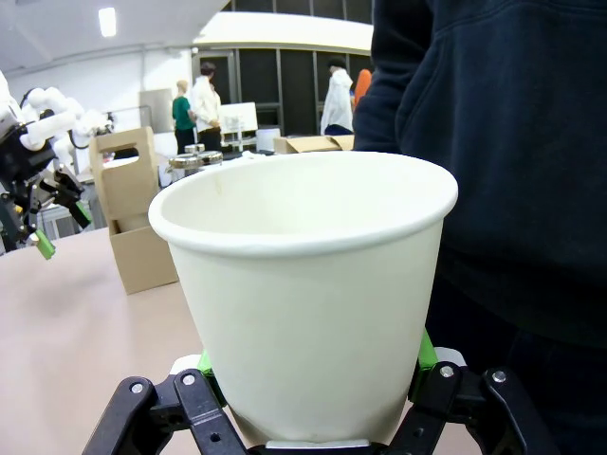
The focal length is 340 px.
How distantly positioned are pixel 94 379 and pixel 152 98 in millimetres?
6131

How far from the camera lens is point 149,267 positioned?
1.501 feet

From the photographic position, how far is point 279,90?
606.5 cm

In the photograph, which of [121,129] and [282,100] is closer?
[121,129]

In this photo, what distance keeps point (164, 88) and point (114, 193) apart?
19.300ft

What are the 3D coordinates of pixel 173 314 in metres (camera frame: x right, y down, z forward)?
(-0.160, 0.097, 0.399)

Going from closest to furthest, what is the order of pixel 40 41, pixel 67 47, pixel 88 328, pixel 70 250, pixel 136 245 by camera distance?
1. pixel 88 328
2. pixel 136 245
3. pixel 70 250
4. pixel 40 41
5. pixel 67 47

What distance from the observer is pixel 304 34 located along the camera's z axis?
5809 millimetres

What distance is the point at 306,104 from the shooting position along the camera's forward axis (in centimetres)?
635.8

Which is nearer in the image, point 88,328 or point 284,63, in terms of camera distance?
point 88,328

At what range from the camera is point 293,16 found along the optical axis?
5591 mm

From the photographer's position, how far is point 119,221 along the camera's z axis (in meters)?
0.52

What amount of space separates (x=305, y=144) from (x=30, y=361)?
162.1 cm

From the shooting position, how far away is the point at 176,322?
38.1 cm

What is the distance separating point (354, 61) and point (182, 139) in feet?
13.32

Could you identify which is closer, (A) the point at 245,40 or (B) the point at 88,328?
(B) the point at 88,328

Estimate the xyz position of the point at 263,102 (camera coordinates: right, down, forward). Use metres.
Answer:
(-0.732, -2.425, 6.009)

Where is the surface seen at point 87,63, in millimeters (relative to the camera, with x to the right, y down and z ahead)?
(-3675, -2938, 4563)

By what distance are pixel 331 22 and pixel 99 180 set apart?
22.801ft

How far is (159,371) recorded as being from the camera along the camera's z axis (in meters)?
0.30

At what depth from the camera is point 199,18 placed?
410.5cm

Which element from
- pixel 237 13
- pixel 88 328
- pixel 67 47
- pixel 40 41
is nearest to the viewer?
pixel 88 328

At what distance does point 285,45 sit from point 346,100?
3162 millimetres
